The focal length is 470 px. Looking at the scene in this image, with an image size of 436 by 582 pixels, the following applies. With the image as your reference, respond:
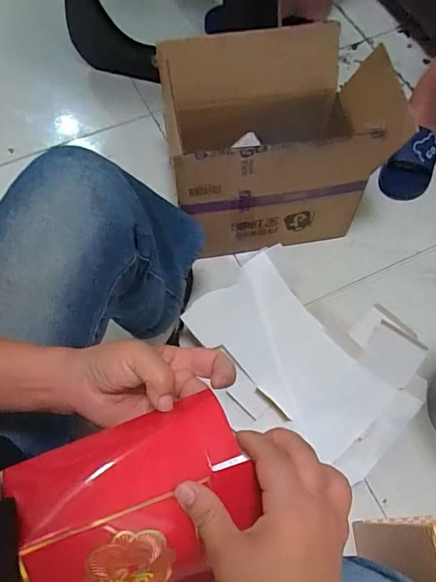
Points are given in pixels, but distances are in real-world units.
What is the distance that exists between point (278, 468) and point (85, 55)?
1192mm

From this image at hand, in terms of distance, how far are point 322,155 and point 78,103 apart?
0.649 metres

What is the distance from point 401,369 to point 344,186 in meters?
0.330

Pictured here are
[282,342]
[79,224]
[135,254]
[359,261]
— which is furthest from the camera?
[359,261]

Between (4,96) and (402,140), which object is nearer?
(402,140)

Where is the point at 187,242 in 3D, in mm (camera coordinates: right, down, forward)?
(-47, -72, 754)

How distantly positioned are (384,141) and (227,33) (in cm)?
34.7

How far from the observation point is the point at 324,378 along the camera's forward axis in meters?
0.799

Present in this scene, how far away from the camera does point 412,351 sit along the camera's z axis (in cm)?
77.9

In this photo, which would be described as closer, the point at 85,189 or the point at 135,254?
the point at 85,189

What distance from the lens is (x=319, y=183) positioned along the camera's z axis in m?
0.801

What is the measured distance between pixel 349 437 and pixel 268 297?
0.283 metres

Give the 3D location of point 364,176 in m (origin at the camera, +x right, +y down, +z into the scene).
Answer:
(0.248, -0.188, 0.798)

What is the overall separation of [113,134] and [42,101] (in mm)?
168

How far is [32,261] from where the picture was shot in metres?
0.455

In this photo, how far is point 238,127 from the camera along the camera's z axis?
99.9 cm

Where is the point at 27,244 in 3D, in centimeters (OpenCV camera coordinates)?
(-17.7, -4.1, 45.4)

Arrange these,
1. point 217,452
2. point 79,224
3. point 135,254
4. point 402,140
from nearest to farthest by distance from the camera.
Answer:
1. point 217,452
2. point 79,224
3. point 135,254
4. point 402,140

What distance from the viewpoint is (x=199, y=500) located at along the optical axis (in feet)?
0.935

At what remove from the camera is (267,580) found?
246mm

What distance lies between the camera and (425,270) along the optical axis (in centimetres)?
91.5

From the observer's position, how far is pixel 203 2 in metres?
1.294

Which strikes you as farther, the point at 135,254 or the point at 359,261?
the point at 359,261
